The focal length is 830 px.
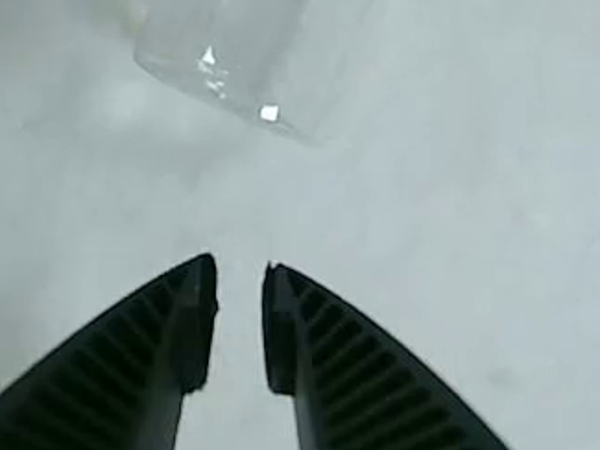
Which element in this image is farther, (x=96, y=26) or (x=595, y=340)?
(x=595, y=340)

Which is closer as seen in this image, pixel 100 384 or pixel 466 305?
pixel 100 384

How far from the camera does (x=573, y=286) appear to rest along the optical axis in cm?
22.6

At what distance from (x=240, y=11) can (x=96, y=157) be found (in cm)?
4.6

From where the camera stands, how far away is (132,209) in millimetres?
192

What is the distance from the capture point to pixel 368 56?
195 millimetres

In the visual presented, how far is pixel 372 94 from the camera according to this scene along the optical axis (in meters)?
0.198

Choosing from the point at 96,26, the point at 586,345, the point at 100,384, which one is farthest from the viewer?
the point at 586,345

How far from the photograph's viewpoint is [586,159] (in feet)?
0.709

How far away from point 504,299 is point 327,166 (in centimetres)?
6.2

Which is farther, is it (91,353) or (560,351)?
(560,351)

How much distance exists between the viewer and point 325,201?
202 millimetres

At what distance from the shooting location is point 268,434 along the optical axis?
216mm

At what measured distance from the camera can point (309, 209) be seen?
0.662ft

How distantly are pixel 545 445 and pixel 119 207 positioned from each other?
0.137m

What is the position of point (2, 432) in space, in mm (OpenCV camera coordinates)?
(-34, 24, 95)

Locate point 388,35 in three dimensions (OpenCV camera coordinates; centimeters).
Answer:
(2.1, -4.5, 19.5)

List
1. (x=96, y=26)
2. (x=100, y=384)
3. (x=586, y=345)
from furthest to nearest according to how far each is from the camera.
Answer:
1. (x=586, y=345)
2. (x=96, y=26)
3. (x=100, y=384)

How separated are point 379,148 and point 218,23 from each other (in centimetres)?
4.9

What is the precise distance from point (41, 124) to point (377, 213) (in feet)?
0.270

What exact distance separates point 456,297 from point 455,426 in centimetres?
12.1

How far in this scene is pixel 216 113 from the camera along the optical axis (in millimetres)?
190

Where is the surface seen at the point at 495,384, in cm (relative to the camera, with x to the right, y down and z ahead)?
(5.3, 4.3, 22.8)
